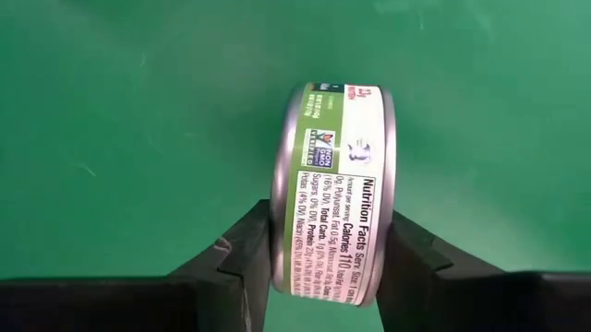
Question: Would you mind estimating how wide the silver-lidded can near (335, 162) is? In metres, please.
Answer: 0.034 metres

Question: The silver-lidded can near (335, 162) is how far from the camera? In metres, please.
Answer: 0.084 metres

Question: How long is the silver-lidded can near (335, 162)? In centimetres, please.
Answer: 7.0 centimetres

